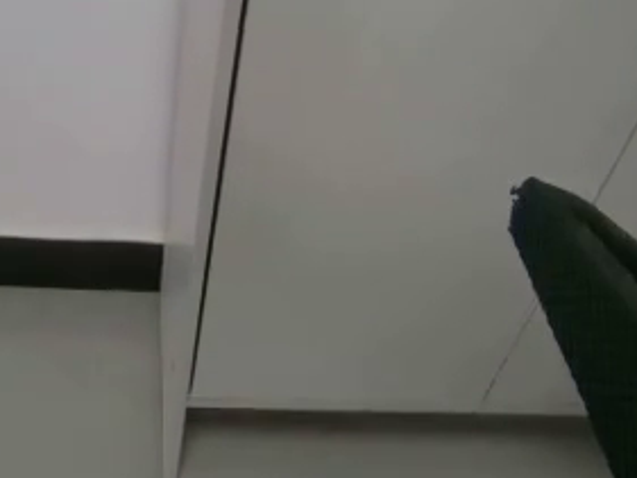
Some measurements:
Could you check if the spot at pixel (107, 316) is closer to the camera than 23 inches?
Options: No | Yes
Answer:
No
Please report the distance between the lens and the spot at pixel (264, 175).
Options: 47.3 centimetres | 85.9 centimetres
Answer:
47.3 centimetres
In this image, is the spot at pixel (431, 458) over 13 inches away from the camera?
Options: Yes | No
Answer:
Yes
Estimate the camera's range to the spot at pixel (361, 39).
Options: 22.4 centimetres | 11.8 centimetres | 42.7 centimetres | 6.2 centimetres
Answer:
42.7 centimetres
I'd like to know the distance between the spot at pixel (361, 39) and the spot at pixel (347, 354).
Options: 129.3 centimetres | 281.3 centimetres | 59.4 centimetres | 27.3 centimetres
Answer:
27.3 centimetres
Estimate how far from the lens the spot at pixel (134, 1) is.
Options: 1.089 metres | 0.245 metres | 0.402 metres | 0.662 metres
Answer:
0.662 metres
